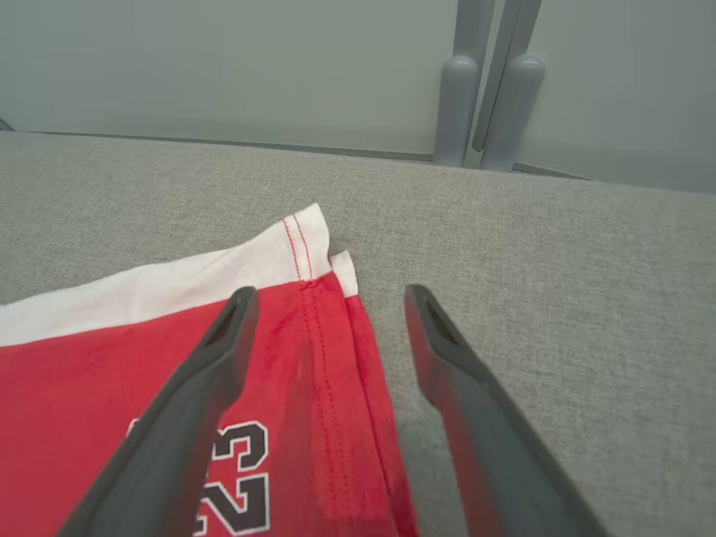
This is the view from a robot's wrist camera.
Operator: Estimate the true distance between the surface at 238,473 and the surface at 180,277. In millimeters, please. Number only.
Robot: 90
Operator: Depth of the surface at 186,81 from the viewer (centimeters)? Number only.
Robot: 51.2
